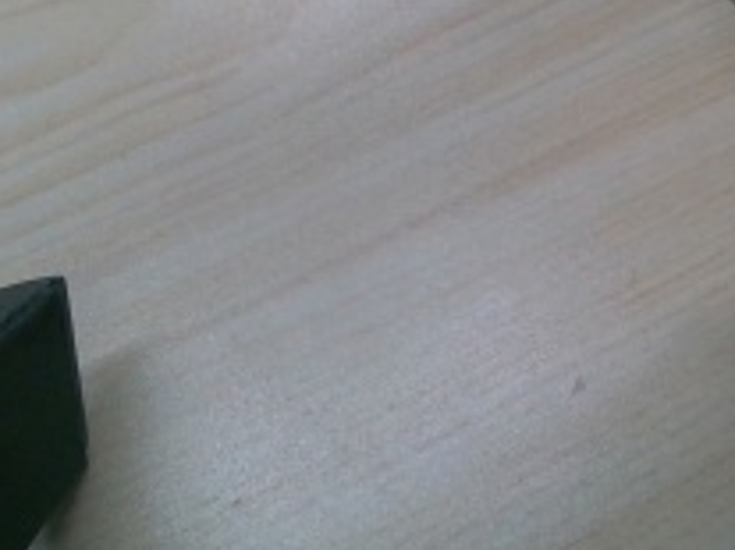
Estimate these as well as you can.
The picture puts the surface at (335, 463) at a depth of 4.4in.
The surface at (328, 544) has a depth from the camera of 4.2in.
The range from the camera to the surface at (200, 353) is 4.6in.
